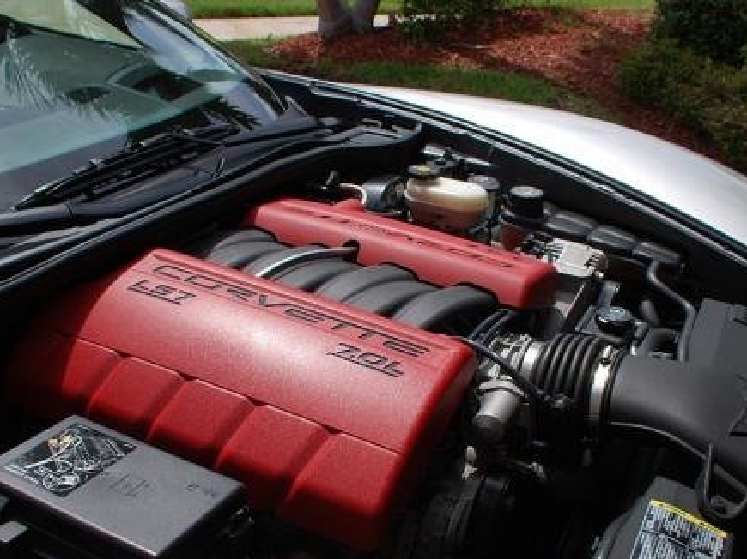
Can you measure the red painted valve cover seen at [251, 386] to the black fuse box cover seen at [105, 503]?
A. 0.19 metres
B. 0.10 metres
A
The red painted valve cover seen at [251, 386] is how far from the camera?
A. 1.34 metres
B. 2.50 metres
A
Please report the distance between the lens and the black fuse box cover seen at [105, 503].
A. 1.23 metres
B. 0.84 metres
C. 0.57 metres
A
